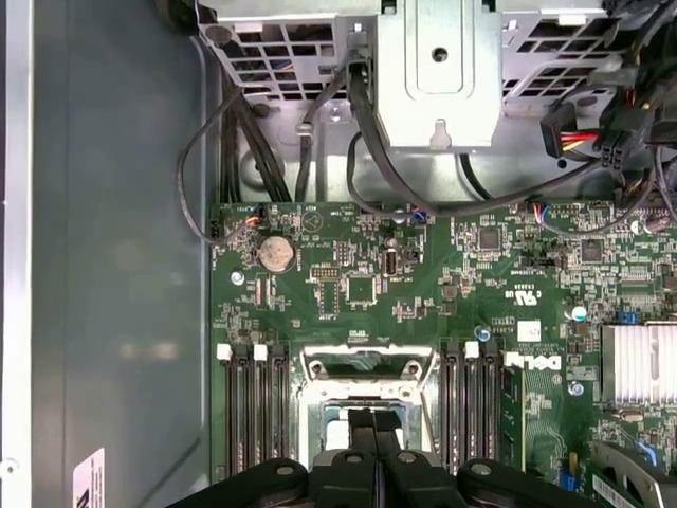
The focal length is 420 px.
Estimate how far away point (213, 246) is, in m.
0.25
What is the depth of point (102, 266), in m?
0.14
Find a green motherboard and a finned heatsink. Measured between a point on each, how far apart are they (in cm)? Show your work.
Green motherboard: at (480, 318), depth ~ 24.0 cm
Finned heatsink: at (638, 354), depth ~ 22.6 cm
Gap in the image plane ~ 8.4 cm
Depth gap = 24.0 - 22.6 = 1.4 cm
Straight-line distance = sqrt(gap in the image plane**2 + depth gap**2) = sqrt(8.4**2 + 1.4**2) = 8.5 cm
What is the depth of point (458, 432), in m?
0.24
